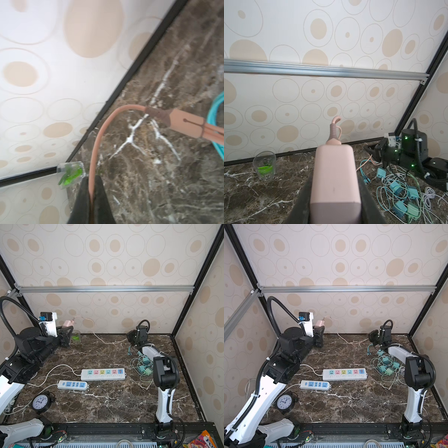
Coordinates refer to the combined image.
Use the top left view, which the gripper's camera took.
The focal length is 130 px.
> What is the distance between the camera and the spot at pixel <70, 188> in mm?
620 mm.
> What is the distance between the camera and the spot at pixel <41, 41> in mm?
187 mm.
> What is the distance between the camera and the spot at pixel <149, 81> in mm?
239 mm.
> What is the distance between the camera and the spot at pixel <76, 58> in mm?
240 mm.
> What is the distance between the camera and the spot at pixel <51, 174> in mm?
729 mm.
